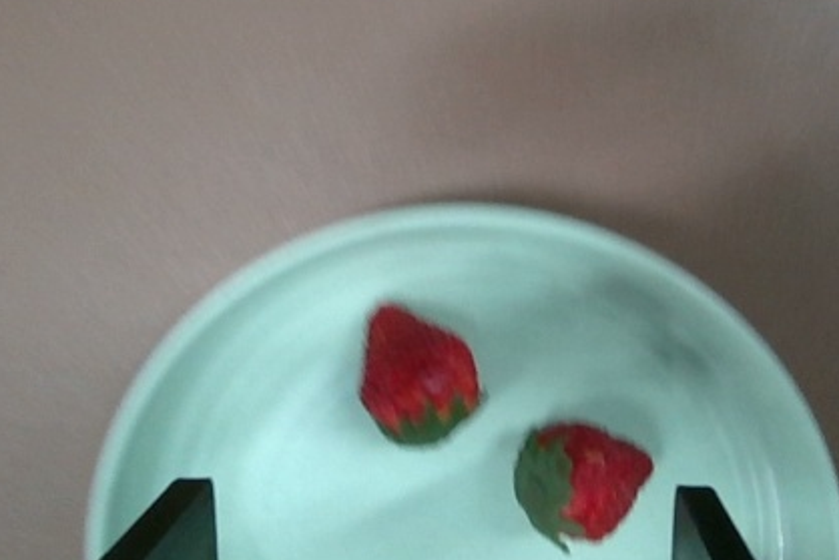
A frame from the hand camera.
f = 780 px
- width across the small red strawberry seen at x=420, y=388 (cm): 3.0
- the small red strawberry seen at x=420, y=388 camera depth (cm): 19.6
